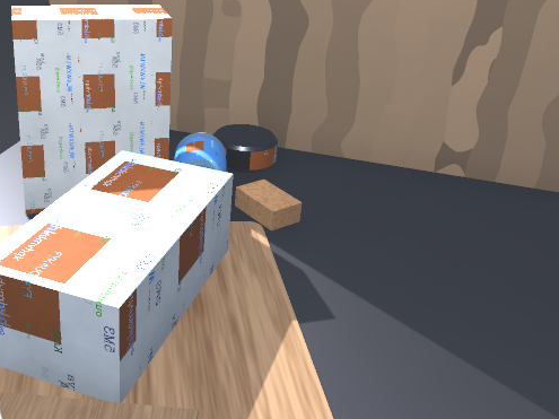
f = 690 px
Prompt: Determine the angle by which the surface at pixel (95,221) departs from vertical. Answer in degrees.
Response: Approx. 90°

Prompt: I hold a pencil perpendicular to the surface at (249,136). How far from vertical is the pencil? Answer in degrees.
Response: Approx. 0°

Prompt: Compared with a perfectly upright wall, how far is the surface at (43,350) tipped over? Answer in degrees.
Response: Approx. 0°

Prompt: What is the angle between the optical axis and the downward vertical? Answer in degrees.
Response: Approx. 62°

